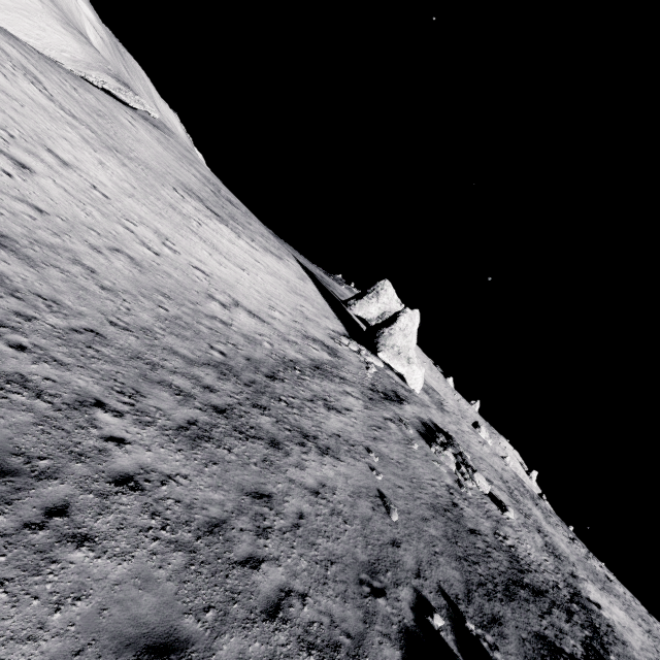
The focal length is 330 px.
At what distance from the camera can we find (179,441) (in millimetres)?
8867

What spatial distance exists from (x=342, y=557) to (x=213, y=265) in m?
17.3

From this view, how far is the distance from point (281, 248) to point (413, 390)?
2301 centimetres

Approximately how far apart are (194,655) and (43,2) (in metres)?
94.8

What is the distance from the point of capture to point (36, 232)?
451 inches

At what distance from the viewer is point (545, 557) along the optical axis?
18.3 metres

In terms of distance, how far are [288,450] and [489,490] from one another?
15.2m

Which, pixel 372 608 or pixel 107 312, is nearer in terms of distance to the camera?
pixel 372 608

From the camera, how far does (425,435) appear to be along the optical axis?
22000 millimetres

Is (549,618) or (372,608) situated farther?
(549,618)

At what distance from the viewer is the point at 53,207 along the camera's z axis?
13016mm

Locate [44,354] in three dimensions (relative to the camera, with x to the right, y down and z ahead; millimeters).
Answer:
(-7034, 598, 8141)

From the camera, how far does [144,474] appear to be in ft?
24.4

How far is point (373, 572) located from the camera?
958 centimetres

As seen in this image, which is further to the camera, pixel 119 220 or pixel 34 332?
pixel 119 220

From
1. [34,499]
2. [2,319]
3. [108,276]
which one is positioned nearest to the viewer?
[34,499]

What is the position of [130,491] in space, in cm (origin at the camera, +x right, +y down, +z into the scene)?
(-417, 337, 690)

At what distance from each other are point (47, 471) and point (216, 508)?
3.53 metres

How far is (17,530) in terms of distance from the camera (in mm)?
5098

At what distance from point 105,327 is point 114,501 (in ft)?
19.8

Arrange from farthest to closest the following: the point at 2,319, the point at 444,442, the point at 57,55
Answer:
the point at 57,55 → the point at 444,442 → the point at 2,319

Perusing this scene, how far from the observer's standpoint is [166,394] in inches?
392

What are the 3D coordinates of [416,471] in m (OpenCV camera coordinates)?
(4.42, 7.28, 16.95)
